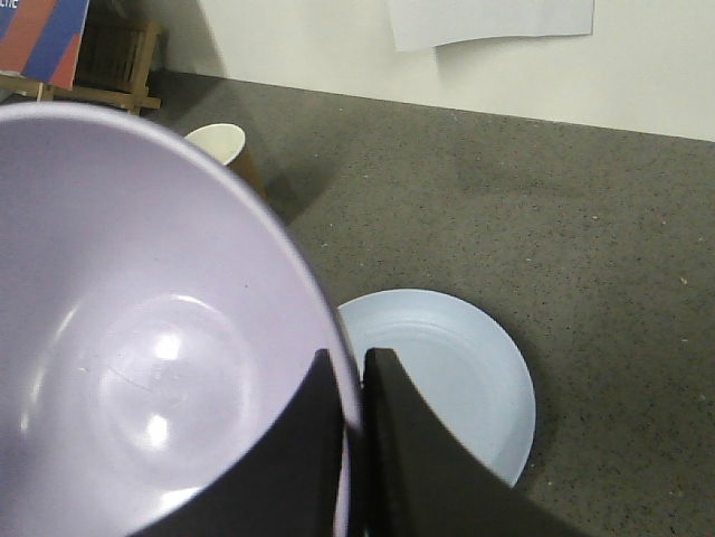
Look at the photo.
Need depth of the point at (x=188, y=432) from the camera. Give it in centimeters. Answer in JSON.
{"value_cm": 15.3}
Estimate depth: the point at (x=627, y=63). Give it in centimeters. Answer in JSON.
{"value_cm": 55.2}
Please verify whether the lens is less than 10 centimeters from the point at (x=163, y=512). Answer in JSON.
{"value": false}
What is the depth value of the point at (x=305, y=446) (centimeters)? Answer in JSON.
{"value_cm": 7.8}
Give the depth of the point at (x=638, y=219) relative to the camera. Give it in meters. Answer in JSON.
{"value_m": 0.521}
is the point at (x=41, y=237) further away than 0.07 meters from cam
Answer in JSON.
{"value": true}
